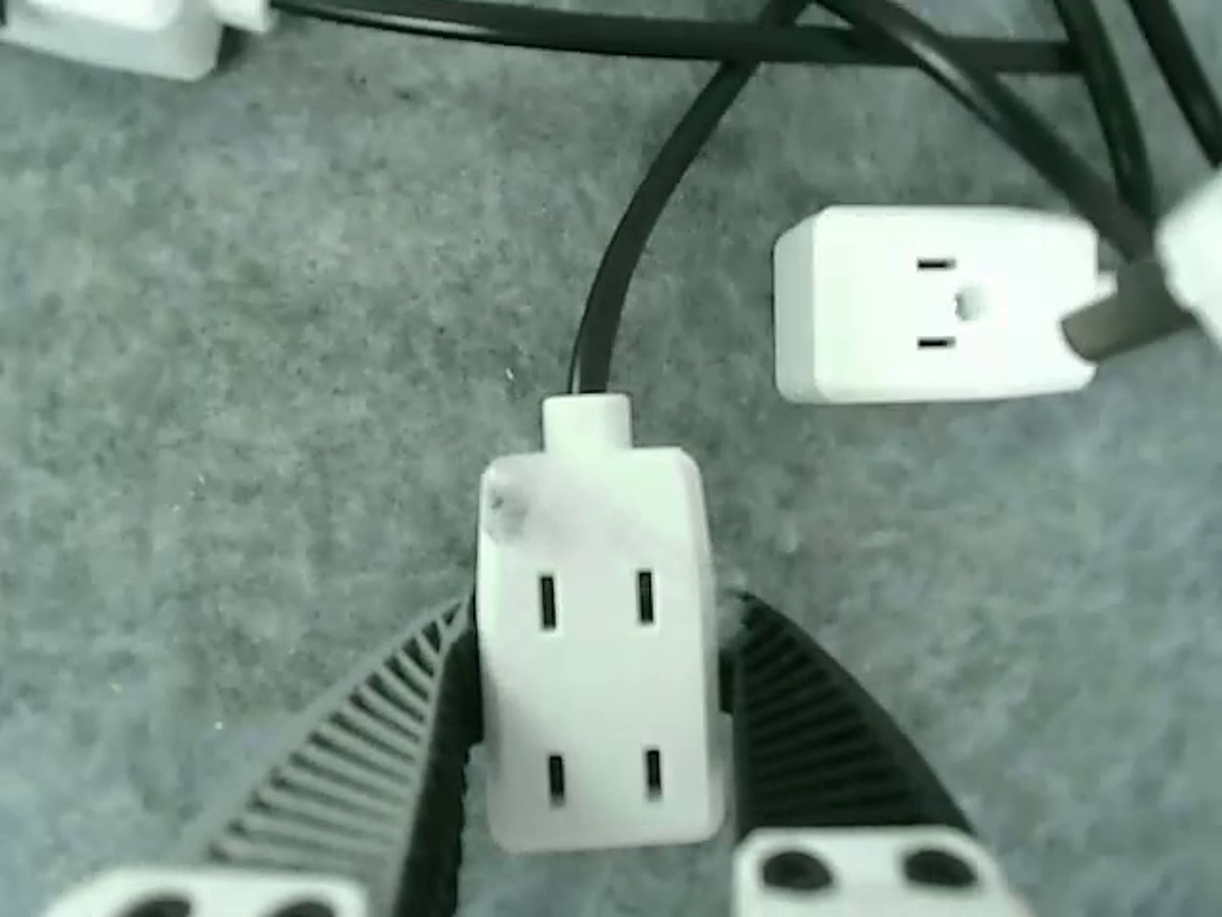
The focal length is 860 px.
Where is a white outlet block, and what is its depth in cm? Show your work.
Location: (596, 554)
Edges: (585, 395), (608, 848)
Apparent span = sqrt((608 - 585)^2 + (848 - 395)^2) = 454 px
Real span ≈ 5.5 cm
Distance from the camera = focal length * real span / apparent span = 860 * 5.5 / 454 = 10.4 cm
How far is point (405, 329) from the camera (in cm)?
14.0
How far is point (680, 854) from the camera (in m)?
0.160
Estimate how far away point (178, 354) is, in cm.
13.2
